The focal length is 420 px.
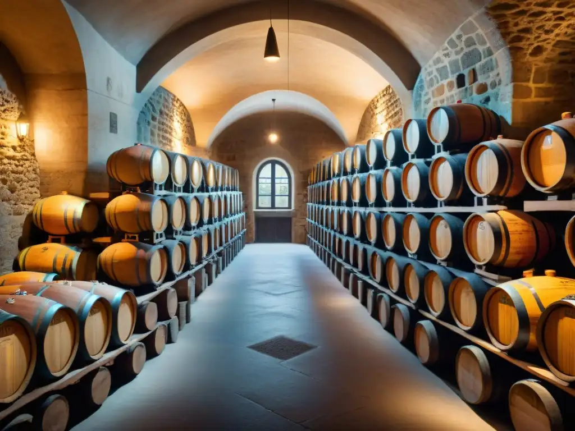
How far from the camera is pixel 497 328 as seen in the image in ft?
8.45

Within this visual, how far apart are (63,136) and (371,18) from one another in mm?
4549

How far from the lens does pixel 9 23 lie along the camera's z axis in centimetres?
422

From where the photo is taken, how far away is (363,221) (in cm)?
574

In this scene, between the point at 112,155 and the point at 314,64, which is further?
the point at 314,64

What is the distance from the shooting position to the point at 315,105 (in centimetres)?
1172

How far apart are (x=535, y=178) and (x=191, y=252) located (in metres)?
4.00

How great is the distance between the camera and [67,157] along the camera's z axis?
482 cm

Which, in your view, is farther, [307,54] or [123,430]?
[307,54]

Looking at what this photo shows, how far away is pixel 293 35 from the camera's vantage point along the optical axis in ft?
24.6

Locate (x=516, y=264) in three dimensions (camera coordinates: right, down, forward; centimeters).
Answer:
(149, 32, 270)

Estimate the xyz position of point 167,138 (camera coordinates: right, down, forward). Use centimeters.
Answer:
(-257, -166, 892)

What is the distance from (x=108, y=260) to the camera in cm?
372

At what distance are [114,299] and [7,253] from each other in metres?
2.35

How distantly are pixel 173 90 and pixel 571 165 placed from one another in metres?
8.52

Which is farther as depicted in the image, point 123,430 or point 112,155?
point 112,155

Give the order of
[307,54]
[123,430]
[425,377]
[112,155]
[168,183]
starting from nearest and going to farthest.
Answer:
[123,430]
[425,377]
[112,155]
[168,183]
[307,54]

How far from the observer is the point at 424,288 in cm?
364

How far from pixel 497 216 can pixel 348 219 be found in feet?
12.3

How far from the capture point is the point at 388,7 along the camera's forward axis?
5.42 m

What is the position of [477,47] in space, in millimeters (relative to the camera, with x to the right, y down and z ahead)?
(1974, -1741, 4316)

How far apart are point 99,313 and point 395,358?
2.50m

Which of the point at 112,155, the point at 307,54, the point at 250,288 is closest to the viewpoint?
the point at 112,155
